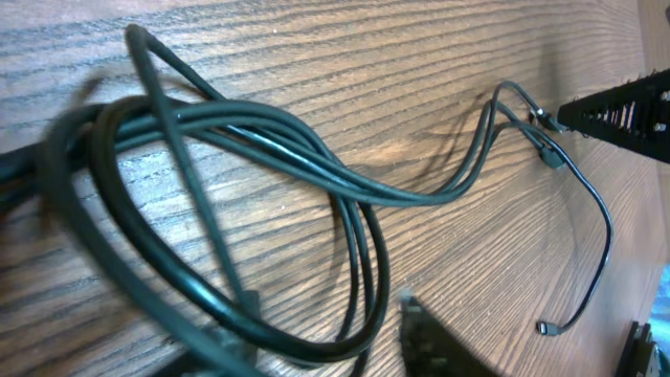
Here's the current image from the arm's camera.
For the fingers to line up with the small connector near (550, 156), the hand should shift 200 millimeters to the right.
